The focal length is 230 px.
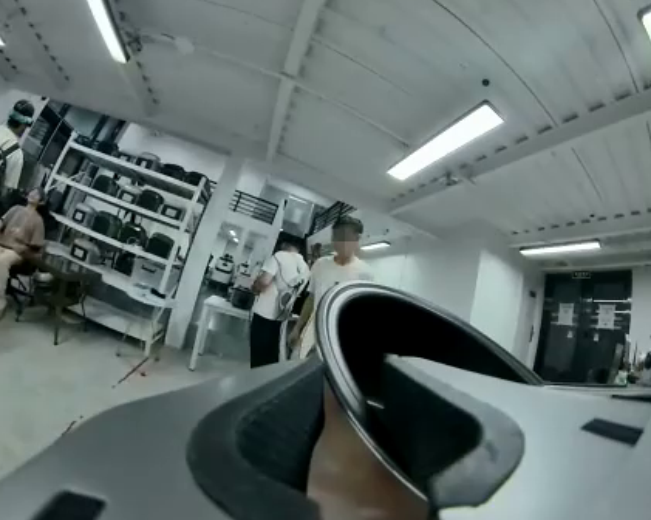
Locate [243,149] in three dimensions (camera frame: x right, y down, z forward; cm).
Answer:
(-114.2, -148.7, 294.0)

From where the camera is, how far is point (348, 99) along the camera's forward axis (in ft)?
6.11

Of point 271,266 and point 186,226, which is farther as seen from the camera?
point 186,226

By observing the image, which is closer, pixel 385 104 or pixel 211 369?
pixel 385 104

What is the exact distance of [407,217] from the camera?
375.5 centimetres

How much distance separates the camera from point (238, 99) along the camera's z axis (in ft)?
7.26

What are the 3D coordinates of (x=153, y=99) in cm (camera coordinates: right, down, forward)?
(-238.9, -210.2, 243.2)

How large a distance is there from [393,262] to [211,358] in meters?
3.99

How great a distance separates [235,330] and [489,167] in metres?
3.52

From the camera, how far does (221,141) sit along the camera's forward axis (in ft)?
9.37

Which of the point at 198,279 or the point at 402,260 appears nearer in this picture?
the point at 198,279

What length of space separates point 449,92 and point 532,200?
193.2cm

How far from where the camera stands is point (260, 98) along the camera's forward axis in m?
2.12

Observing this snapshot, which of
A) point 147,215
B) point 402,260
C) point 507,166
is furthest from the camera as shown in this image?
point 402,260

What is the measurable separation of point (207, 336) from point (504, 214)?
173.68 inches

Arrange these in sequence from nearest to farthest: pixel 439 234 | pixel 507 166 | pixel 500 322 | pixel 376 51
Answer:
pixel 376 51, pixel 507 166, pixel 500 322, pixel 439 234

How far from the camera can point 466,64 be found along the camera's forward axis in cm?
112.3

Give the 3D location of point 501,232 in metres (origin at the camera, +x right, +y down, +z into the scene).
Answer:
(2.962, -0.433, 3.283)

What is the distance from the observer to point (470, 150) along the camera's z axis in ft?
6.31

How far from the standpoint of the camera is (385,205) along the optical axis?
364.3 centimetres

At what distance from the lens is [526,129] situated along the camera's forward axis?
54.17 inches

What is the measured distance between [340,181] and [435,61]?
2.31 m

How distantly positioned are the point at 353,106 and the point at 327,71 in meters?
0.42
